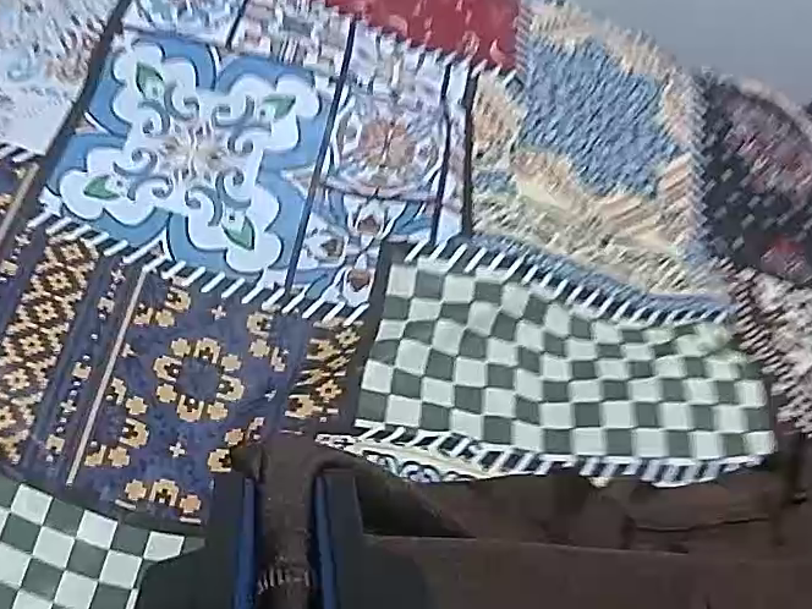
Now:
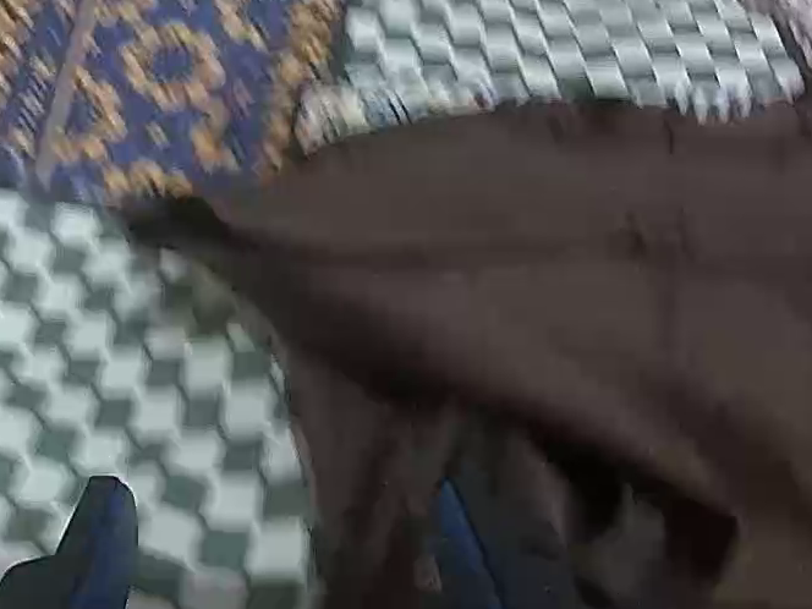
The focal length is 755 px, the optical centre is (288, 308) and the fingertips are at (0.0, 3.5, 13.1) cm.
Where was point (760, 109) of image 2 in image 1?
[725, 473]
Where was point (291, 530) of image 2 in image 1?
out of view
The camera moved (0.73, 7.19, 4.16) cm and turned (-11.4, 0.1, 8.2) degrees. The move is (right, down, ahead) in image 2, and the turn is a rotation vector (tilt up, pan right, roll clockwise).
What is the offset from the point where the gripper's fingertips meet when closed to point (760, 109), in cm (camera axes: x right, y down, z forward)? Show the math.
Match in image 1: (725, 473)
Lens distortion: too large to triangulate
Depth ~ 25.8 cm
Right of the camera ~ 19.4 cm
Down from the camera ~ -8.2 cm
From the fingertips = (right, down, depth) - fingertips = (19.4, -8.2, 25.8) - (0.0, 3.5, 13.1) = (19.4, -11.7, 12.7) cm
Is that point where the fingertips would close? no
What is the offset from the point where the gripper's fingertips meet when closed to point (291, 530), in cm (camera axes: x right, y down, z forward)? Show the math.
Match in image 1: out of view, so can't triangulate
Depth ~ 19.0 cm
Right of the camera ~ 0.1 cm
Down from the camera ~ 5.8 cm
From the fingertips = (right, down, depth) - fingertips = (0.1, 5.8, 19.0) - (0.0, 3.5, 13.1) = (0.1, 2.3, 5.9) cm
Is that point where the fingertips would close? no
